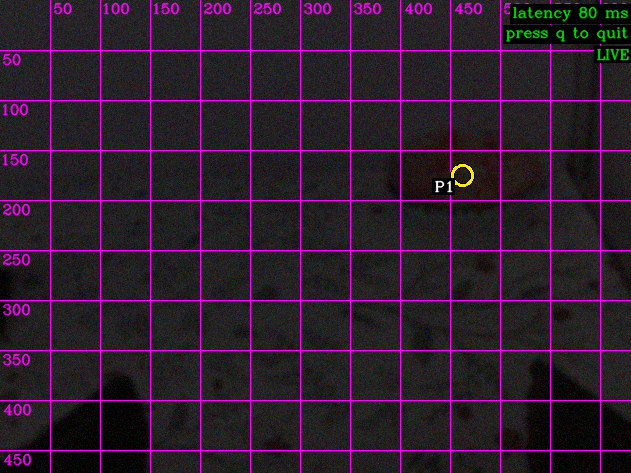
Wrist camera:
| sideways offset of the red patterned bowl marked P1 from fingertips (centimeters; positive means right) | 11.3 |
